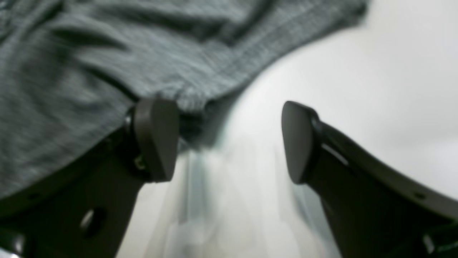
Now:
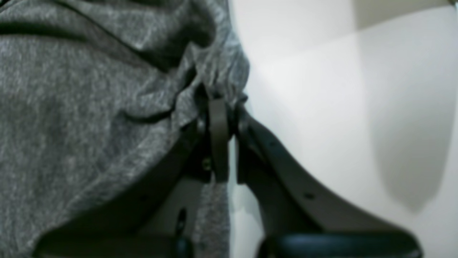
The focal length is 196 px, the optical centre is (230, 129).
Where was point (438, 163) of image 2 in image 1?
out of view
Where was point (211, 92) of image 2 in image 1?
moved
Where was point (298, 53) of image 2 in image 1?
out of view
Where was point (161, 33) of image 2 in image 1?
out of view
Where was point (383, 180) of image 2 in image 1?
out of view
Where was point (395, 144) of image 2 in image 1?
out of view
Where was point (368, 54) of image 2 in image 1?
out of view
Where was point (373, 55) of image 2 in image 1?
out of view
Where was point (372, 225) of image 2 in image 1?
on the gripper
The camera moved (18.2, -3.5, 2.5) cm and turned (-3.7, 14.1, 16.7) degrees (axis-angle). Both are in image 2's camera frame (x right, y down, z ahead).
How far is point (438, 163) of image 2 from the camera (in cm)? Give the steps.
Same point in image 1: out of view, so can't triangulate
Estimated depth ≈ 16.3 cm
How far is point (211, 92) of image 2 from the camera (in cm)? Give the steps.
Same point in image 1: it moved, so can't triangulate
Estimated depth ≈ 11.4 cm
